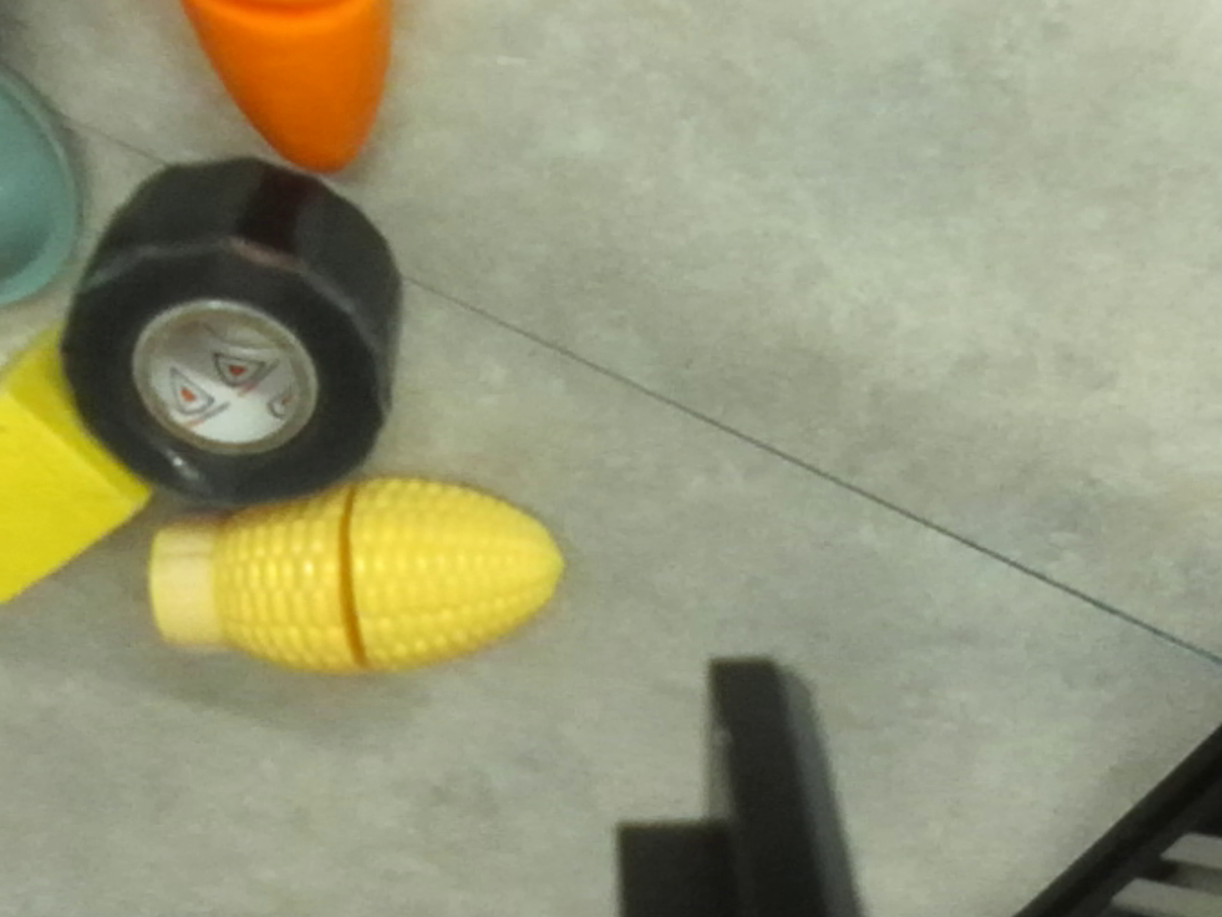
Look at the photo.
Which side edge of the image is the corn not close to, right or left?
right
If the left and right halves of the photo were swapped, would the black tape roll end up in the left half?
no
